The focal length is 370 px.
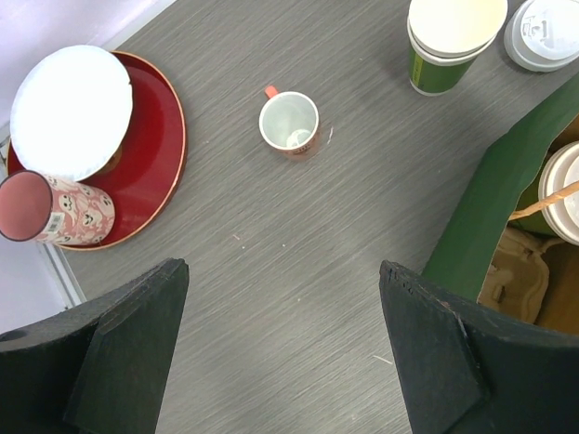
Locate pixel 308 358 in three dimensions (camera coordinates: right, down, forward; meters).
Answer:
(0.023, 0.179, 0.460)

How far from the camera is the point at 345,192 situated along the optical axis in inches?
18.78

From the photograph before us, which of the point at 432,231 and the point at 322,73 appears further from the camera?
the point at 322,73

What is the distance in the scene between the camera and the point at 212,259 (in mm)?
502

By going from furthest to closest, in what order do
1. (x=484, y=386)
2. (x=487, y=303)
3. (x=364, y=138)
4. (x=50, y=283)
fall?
(x=50, y=283), (x=364, y=138), (x=487, y=303), (x=484, y=386)

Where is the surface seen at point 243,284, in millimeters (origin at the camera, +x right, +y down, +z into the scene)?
(-61, 91, 489)

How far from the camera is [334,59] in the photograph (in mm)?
503

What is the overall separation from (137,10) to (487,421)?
68.9 centimetres

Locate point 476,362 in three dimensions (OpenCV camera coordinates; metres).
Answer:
(0.038, 0.030, 0.074)

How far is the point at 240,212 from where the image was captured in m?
0.503

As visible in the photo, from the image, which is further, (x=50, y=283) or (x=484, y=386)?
(x=50, y=283)

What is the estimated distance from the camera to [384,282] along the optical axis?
143 millimetres

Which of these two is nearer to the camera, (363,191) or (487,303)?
(487,303)

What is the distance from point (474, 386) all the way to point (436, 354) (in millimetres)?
19

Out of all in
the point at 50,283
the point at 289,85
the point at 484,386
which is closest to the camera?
the point at 484,386

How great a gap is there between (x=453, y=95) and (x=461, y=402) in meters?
0.466

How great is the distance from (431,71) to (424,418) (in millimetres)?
384

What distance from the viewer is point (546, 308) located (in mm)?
358

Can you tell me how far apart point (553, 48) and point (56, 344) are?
544 mm

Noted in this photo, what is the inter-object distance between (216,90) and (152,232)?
0.226 metres

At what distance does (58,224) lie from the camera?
43.3 cm

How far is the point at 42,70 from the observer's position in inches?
21.73

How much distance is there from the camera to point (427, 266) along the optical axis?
16.90 inches
